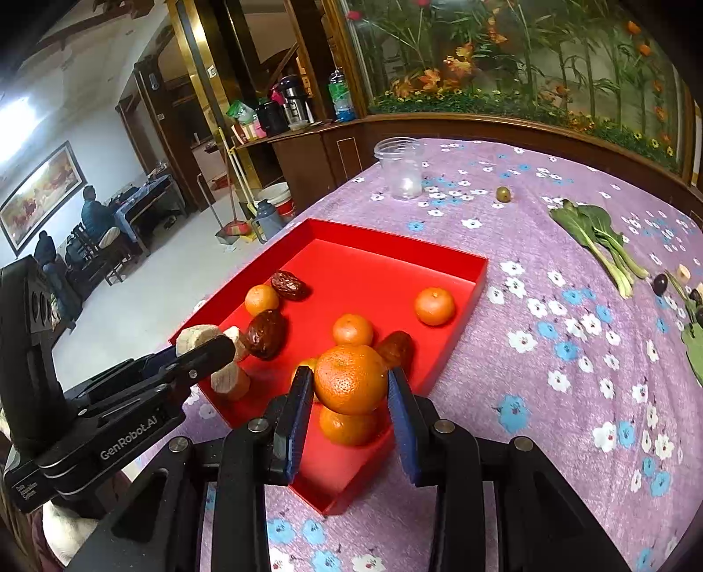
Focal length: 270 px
The depth of the mandarin located at 350,379 is 10.5 centimetres.
From the lens, pixel 191,130 is about 331.6 centimetres away.
The distance from the camera to pixel 494,221 is 30.3 centimetres.
